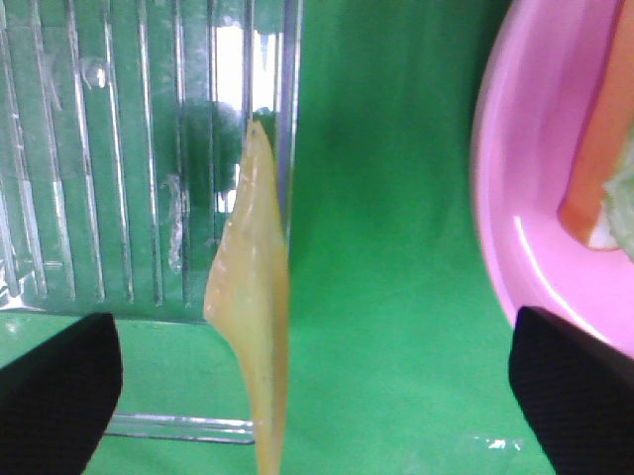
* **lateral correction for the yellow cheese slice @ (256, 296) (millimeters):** 18 left
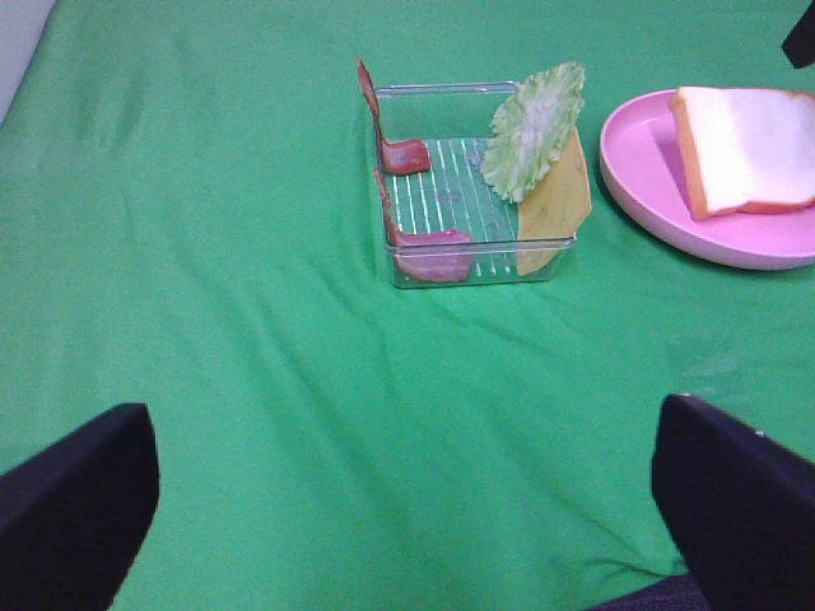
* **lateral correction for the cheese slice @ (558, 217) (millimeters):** 115 right
